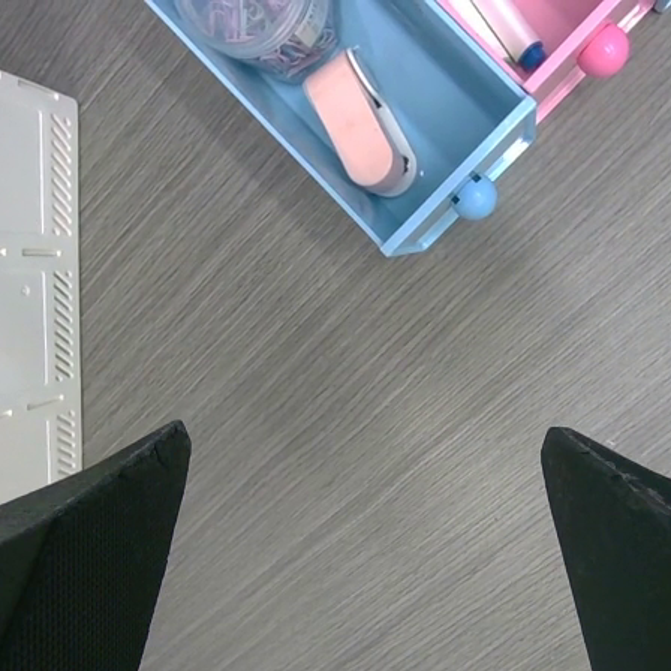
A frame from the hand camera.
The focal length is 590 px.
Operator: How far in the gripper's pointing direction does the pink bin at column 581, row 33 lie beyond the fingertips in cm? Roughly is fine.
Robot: 12 centimeters
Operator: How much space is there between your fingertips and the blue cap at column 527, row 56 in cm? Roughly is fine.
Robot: 20 centimeters
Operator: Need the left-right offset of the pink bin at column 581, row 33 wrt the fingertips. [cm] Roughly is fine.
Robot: right: 7 centimeters
